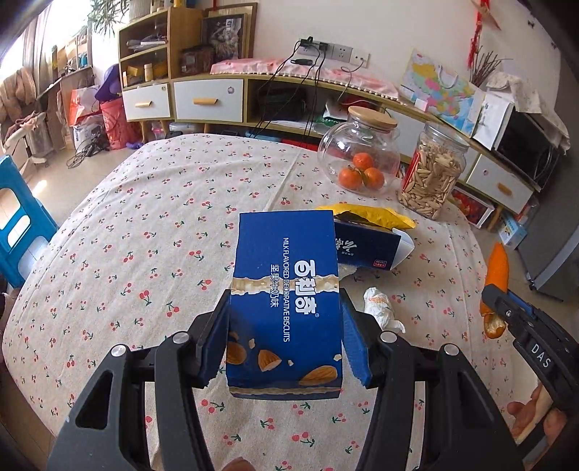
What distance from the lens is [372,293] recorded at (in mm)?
208

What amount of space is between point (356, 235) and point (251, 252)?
0.413ft

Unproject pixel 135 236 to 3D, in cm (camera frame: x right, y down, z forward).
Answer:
(-19.8, -0.5, 24.7)

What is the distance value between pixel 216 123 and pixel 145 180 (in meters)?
0.71

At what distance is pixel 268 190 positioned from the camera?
32.7cm

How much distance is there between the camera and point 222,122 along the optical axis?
87.6 cm

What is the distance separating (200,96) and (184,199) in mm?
793

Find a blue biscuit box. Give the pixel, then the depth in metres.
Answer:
[286,294], 0.102 metres

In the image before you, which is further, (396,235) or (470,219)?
(470,219)

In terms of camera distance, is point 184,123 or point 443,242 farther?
point 184,123

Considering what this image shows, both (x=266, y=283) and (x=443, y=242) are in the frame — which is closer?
(x=266, y=283)

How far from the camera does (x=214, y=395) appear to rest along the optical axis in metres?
0.14

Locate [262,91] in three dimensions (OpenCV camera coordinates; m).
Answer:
(-0.097, -0.626, 0.786)

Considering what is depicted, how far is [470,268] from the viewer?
0.882 ft

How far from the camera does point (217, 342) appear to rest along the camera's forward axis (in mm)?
79

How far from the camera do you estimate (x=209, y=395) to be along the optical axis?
14.4cm

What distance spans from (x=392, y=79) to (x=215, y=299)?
114.1 centimetres
